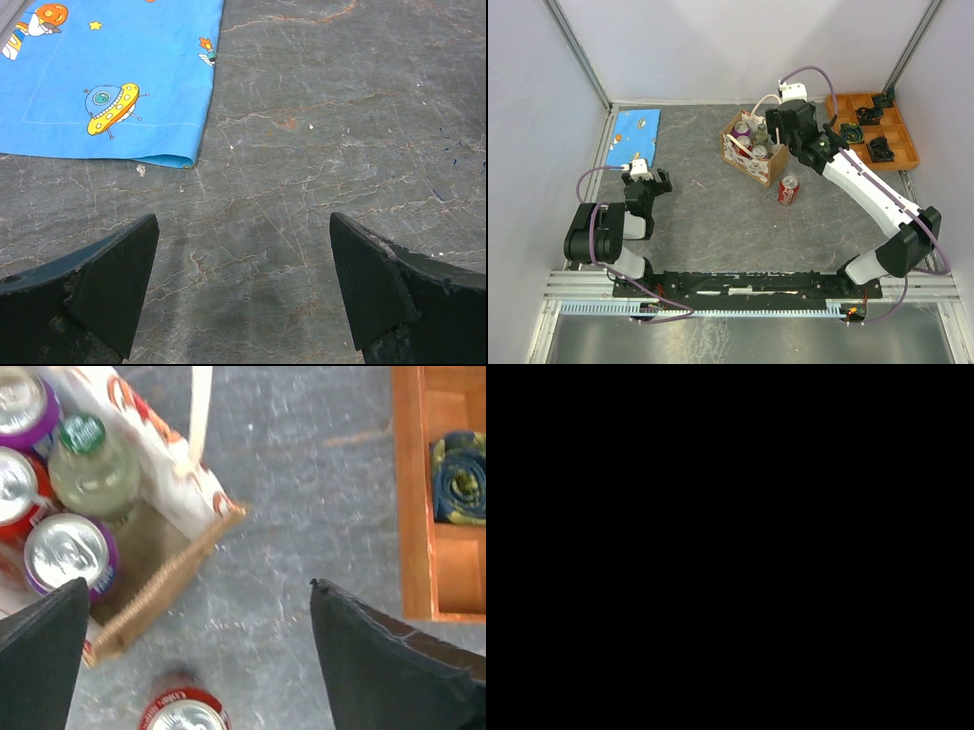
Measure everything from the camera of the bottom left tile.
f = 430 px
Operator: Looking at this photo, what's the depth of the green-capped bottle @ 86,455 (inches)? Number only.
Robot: 9.7
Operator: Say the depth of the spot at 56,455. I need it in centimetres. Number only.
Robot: 27.3
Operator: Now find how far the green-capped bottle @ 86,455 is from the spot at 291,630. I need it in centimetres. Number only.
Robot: 26.2
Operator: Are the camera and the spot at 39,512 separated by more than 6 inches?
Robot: Yes.
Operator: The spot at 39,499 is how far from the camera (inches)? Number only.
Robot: 11.4
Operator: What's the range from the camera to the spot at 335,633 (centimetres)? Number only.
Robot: 12.7
